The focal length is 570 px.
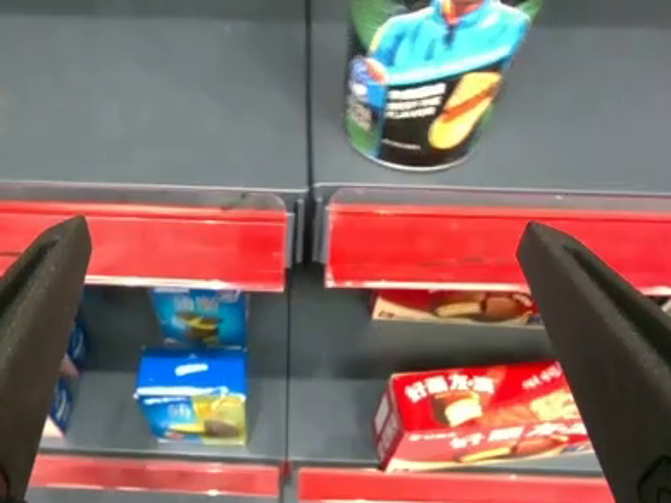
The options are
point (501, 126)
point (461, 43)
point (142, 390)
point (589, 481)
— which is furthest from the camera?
point (589, 481)

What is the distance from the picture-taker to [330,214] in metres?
0.248

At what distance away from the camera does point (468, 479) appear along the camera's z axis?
1.875 feet

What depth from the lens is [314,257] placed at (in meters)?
0.262

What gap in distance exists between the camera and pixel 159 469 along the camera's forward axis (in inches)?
20.83

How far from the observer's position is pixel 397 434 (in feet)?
1.644

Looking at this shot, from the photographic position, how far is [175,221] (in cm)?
24.1

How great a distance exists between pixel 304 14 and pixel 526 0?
155 millimetres

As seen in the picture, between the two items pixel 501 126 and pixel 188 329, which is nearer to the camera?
pixel 501 126

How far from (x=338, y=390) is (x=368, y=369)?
0.131ft

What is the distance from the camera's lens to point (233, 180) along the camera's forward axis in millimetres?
251

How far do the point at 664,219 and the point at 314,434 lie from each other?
1.313ft

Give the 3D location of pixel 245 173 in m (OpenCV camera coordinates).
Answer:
(-0.041, -0.036, 0.254)

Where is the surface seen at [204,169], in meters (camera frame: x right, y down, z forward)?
(-0.060, -0.037, 0.253)

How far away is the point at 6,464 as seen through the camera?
77 millimetres

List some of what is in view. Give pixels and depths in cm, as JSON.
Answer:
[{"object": "green-patterned can", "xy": [440, 49], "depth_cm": 21.7}]

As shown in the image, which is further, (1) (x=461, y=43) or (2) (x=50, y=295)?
(1) (x=461, y=43)

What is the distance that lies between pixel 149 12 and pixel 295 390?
40.1cm
